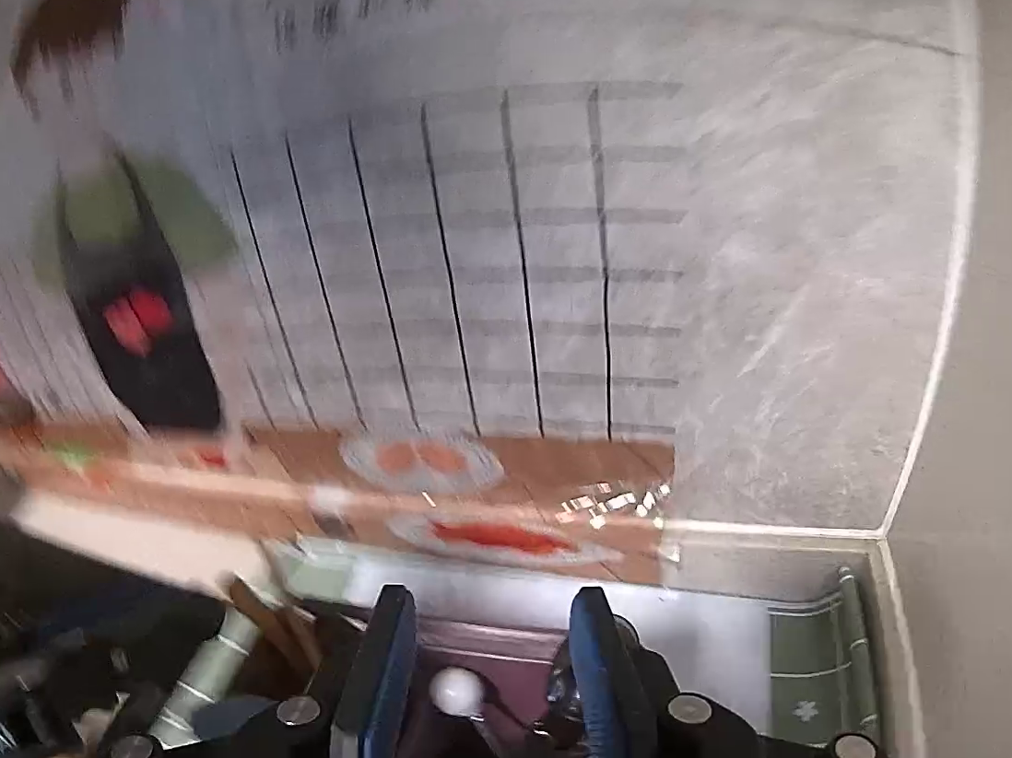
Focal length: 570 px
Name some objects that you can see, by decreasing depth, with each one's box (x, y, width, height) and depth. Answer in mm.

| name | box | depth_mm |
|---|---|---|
| wooden stick | [281, 604, 43, 67] | 263 |
| wooden stick | [220, 574, 94, 102] | 253 |

